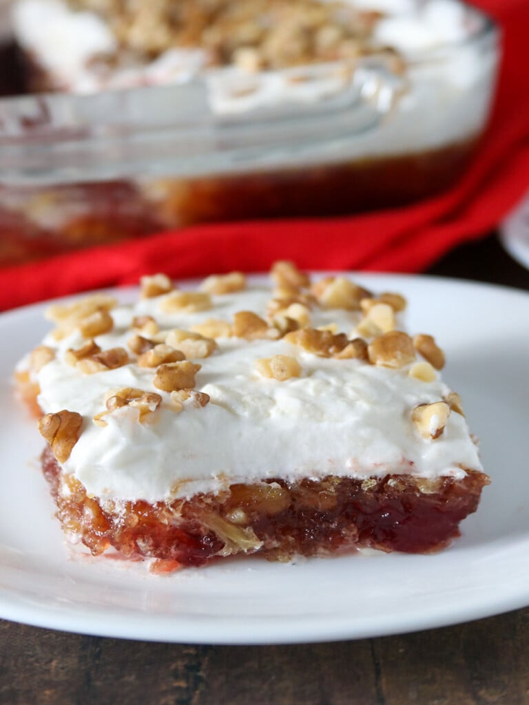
The red jello layer @ <271, 519> — depth? Use mm. Roughly is fine. Answer in a sentence.
In this image, the depth of the red jello layer @ <271, 519> is roughly 260 millimeters.

